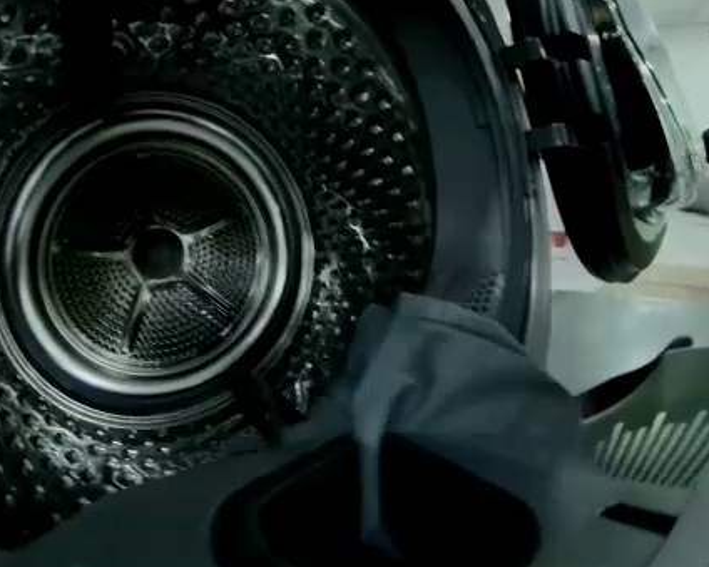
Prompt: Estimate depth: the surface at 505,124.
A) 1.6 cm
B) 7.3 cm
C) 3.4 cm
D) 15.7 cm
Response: D)

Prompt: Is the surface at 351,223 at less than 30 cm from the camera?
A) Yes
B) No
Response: B)

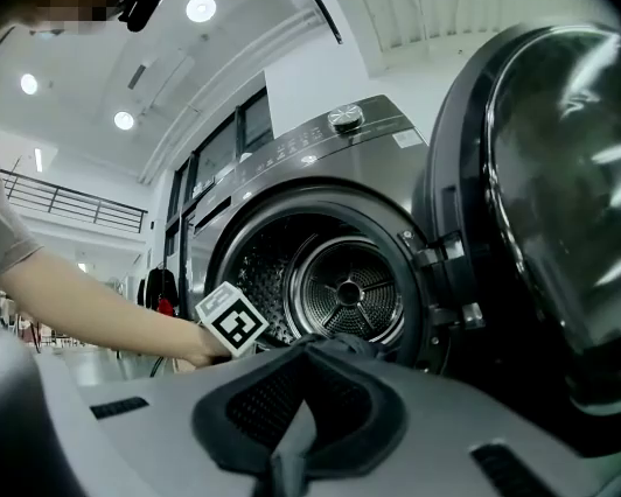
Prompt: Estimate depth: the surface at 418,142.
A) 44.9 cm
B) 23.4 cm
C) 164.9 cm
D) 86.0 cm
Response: B)

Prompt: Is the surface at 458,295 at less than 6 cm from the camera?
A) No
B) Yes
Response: A)

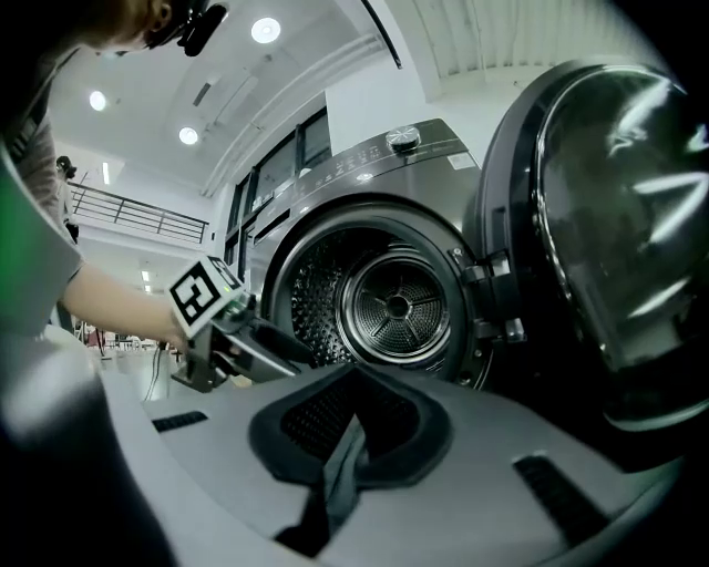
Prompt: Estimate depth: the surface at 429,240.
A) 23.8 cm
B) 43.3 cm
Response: A)

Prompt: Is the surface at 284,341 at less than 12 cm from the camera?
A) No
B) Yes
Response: A)

